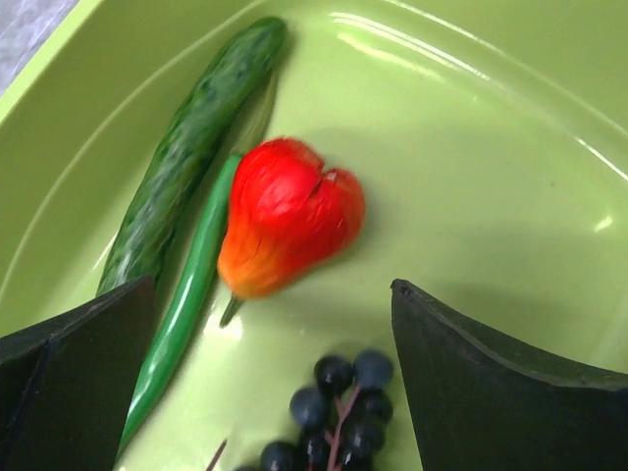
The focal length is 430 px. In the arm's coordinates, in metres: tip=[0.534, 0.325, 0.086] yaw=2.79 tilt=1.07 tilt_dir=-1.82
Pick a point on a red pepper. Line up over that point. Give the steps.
Red pepper: at (289, 231)
Where the gripper would land: (298, 295)
Error right in the image ≈ 0.004 m
Error up in the image ≈ 0.024 m
Image right, in the arm's axes = (cos(yaw), sin(yaw)) = (cos(2.79), sin(2.79)) = (-0.939, 0.344)
Image up, in the arm's axes = (-sin(yaw), cos(yaw)) = (-0.344, -0.939)
Move = error right · image right + error up · image up = 0.004 · (-0.939, 0.344) + 0.024 · (-0.344, -0.939) = (-0.012, -0.021) m
Target = tip + move = (0.534, 0.325) + (-0.012, -0.021) = (0.522, 0.304) m
Length of the move = √((-0.012)² + (-0.021)²) = 0.024 m
Lined up to begin with (within 0.02 m)? 0.024 ≥ 0.02, so no
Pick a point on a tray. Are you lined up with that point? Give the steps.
Tray: at (451, 54)
Where the gripper would land: (298, 295)
Error right in the image ≈ 0.079 m
Error up in the image ≈ 0.116 m
Image right, in the arm's axes = (cos(yaw), sin(yaw)) = (cos(2.79), sin(2.79)) = (-0.939, 0.344)
Image up, in the arm's axes = (-sin(yaw), cos(yaw)) = (-0.344, -0.939)
Move = error right · image right + error up · image up = 0.079 · (-0.939, 0.344) + 0.116 · (-0.344, -0.939) = (-0.114, -0.082) m
Target = tip + move = (0.534, 0.325) + (-0.114, -0.082) = (0.420, 0.243) m
Length of the move = √((-0.114)² + (-0.082)²) = 0.140 m
Lined up (within 0.02 m)? 0.140 ≥ 0.02, so no
